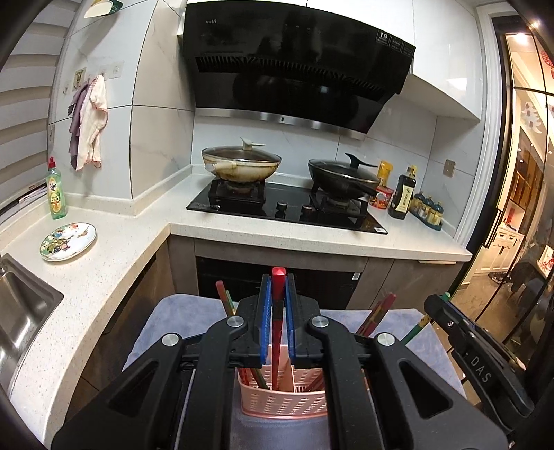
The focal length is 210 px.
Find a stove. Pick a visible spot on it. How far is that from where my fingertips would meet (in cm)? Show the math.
Where the fingertips would meet: pixel (277, 279), depth ~ 13.1 cm
Stove: pixel (260, 200), depth ~ 83.4 cm
Ahead = object depth - fingertip depth = 83.4 - 13.1 = 70.3 cm
Right of the fingertips ~ -6.7 cm
Down from the fingertips ~ -12.7 cm
Distance = sqrt(ahead**2 + right**2 + down**2) = sqrt(70.3**2 + (-6.7)**2 + (-12.7)**2) = 71.8 cm
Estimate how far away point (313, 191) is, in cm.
102.1
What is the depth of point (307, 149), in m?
1.085
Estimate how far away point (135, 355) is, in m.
0.271
